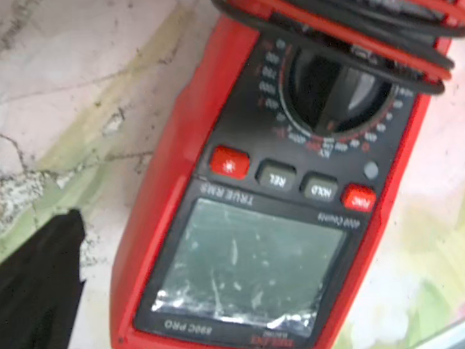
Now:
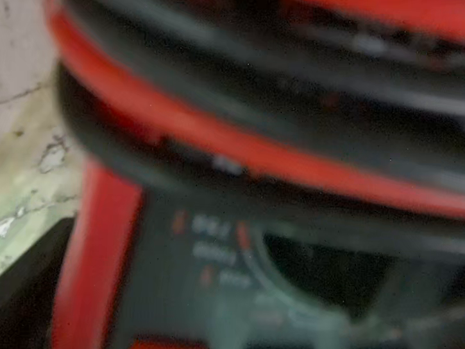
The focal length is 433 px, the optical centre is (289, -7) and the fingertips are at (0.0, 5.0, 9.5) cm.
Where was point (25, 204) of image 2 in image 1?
[85, 161]
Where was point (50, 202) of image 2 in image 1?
[102, 160]
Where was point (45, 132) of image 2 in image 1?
[114, 104]
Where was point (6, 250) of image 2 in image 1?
[59, 202]
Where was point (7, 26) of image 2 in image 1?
[113, 32]
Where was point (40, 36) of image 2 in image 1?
[128, 42]
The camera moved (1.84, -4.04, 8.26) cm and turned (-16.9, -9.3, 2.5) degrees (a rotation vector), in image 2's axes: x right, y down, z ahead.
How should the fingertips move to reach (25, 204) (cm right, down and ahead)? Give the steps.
In image 1: (85, 161)
Lens distortion: small
Without the rotation = (85, 161) rotated by (16.9, 9.3, -2.5) degrees = (180, 26)
Disparity in y = 26 - 204 = -178 px
Pixels from centre = 26 - (-7) = 33 px
Depth = (focal length × move down - pixels from centre × move ahead) / disparity = (433 × (-4.04) - 33 × 8.26) / (-178) = (-1749.32 - 272.58) / (-178) = -2021.9 / (-178) = 11.4 cm
Right of the camera ≈ -7.0 cm
Down from the camera ≈ 5.2 cm
From the fingertips = (right, down, depth) - fingertips = (-7.0, 5.2, 11.4) - (0.0, 5.0, 9.5) = (-7.0, 0.2, 1.9) cm
Between the fingers? no
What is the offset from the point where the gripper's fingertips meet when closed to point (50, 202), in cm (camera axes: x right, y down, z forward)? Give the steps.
In image 1: (102, 160)
Lens distortion: small
Without the rotation = (102, 160) rotated by (16.9, 9.3, -2.5) degrees = (194, 25)
Disparity in y = 25 - 202 = -177 px
Pixels from centre = 25 - (-7) = 32 px
Depth = (focal length × move down - pixels from centre × move ahead) / disparity = (433 × (-4.04) - 32 × 8.26) / (-177) = (-1749.32 - 264.32) / (-177) = -2013.64 / (-177) = 11.4 cm
Right of the camera ≈ -6.3 cm
Down from the camera ≈ 5.2 cm
From the fingertips = (right, down, depth) - fingertips = (-6.3, 5.2, 11.4) - (0.0, 5.0, 9.5) = (-6.3, 0.2, 1.9) cm
Between the fingers? no
